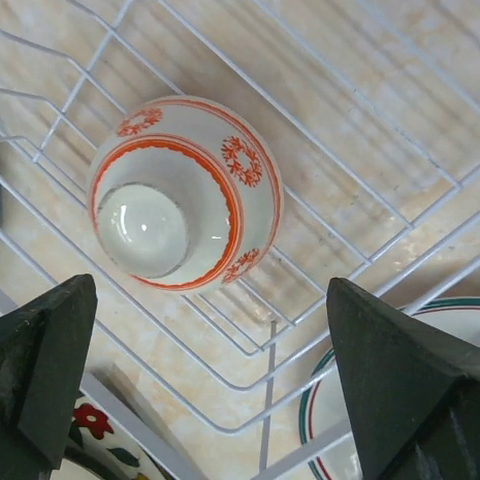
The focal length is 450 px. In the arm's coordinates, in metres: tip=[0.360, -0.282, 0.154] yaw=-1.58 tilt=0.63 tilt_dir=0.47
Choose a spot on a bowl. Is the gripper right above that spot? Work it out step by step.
Bowl: pixel (186, 181)
Going straight down, the gripper lands at: (259, 223)
Error right in the image ≈ -0.031 m
Error up in the image ≈ 0.023 m
Image right, in the arm's axes = (cos(yaw), sin(yaw)) = (cos(-1.58), sin(-1.58)) = (-0.009, -1.000)
Image up, in the arm's axes = (-sin(yaw), cos(yaw)) = (1.000, -0.009)
Move = error right * image right + error up * image up = -0.031 * (-0.009, -1.000) + 0.023 * (1.000, -0.009) = (0.023, 0.031) m
New position = tip + move = (0.360, -0.282) + (0.023, 0.031) = (0.383, -0.251) m
Length of the move = sqrt(0.023^2 + 0.031^2) = 0.039 m
Lined up (within 0.02 m)? 0.039 >= 0.02, so no
